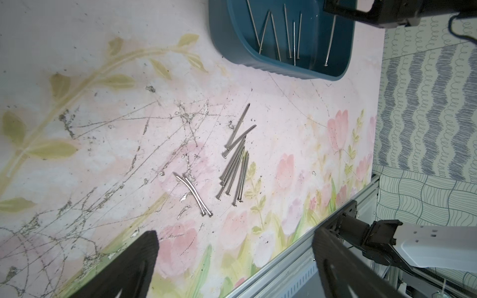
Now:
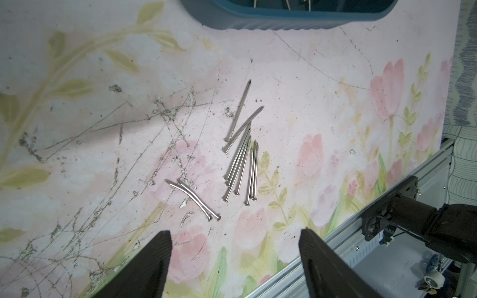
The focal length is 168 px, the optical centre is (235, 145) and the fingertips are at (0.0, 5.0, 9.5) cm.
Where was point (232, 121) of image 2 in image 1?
[232, 132]
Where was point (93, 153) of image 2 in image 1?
[119, 138]
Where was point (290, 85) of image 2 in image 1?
[275, 113]
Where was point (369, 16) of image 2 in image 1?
[328, 77]
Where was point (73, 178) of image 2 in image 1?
[96, 157]
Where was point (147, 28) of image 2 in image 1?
[184, 50]
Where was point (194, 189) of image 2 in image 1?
[195, 185]
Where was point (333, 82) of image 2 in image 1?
[303, 117]
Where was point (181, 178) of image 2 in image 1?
[186, 173]
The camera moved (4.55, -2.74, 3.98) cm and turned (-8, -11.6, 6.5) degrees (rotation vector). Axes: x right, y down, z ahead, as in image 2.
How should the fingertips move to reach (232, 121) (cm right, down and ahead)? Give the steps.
In image 1: (232, 132)
Lens distortion: small
Corrected for the turn = (232, 132) rotated by (8, 11.6, -6.5) degrees = (264, 106)
Parallax in x = 264 - 232 = 32 px
Pixels from centre = 264 - 235 = 29 px
Depth = (focal length × move right - pixels from centre × move ahead) / parallax = (168 × 4.55 - 29 × 3.98) / 32 = (764.4 - 115.42) / 32 = 648.98 / 32 = 20.3 cm
Right of the camera ≈ -0.4 cm
Down from the camera ≈ -2.7 cm
From the fingertips = (right, down, depth) - fingertips = (-0.4, -2.7, 20.3) - (0.0, 5.0, 9.5) = (-0.4, -7.7, 10.8) cm
Would the fingertips close on that exact spot? no
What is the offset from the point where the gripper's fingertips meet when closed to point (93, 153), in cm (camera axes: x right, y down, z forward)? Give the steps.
In image 1: (119, 138)
Lens distortion: small
Corrected for the turn = (119, 138) rotated by (8, 11.6, -6.5) degrees = (161, 126)
Parallax in x = 161 - 93 = 68 px
Pixels from centre = 161 - 235 = -74 px
Depth = (focal length × move right - pixels from centre × move ahead) / parallax = (168 × 4.55 - (-74) × 3.98) / 68 = (764.4 - (-294.52)) / 68 = 1058.92 / 68 = 15.6 cm
Right of the camera = (x - centre x) × depth / focal length = (93 - 235) × 15.6 / 168 = -13.2 cm
Down from the camera = (y - centre y) × depth / focal length = (153 - 145) × 15.6 / 168 = 0.7 cm
From the fingertips = (right, down, depth) - fingertips = (-13.2, 0.7, 15.6) - (0.0, 5.0, 9.5) = (-13.2, -4.3, 6.1) cm
Would the fingertips close on that exact spot? no
